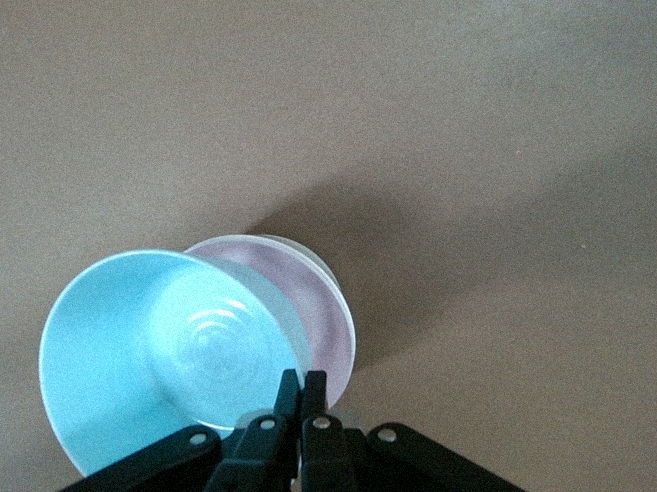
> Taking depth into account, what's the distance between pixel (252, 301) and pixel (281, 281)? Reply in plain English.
I'd say 3.6 cm.
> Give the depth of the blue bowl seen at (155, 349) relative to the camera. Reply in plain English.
Estimated at 20.3 cm.
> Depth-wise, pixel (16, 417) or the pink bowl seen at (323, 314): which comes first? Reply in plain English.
Closer: the pink bowl seen at (323, 314)
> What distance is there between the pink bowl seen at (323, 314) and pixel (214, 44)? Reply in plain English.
16.7 cm or so.
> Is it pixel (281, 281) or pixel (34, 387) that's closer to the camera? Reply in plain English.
Pixel (281, 281) is closer to the camera.
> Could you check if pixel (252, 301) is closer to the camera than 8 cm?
Nope.
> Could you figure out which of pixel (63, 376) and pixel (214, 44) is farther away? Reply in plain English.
Pixel (214, 44) is farther.
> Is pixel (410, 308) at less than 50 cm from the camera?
Yep.
